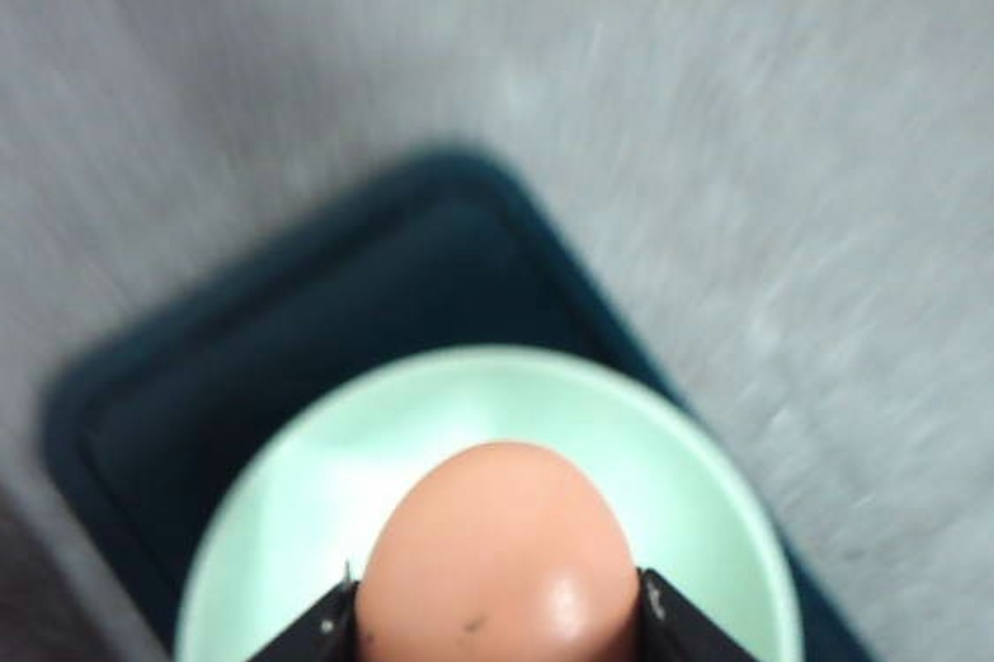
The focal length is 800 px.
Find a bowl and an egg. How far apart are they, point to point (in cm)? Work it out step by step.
Bowl: at (701, 535), depth ~ 19.2 cm
Egg: at (497, 634), depth ~ 10.3 cm
Offset in the image plane ~ 4.8 cm
Depth offset = 19.2 - 10.3 = 8.9 cm
Straight-line distance = sqrt(offset in the image plane**2 + depth offset**2) = sqrt(4.8**2 + 8.9**2) = 10.1 cm
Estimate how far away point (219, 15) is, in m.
0.253
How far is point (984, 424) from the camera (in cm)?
25.4
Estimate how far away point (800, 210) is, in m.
0.258
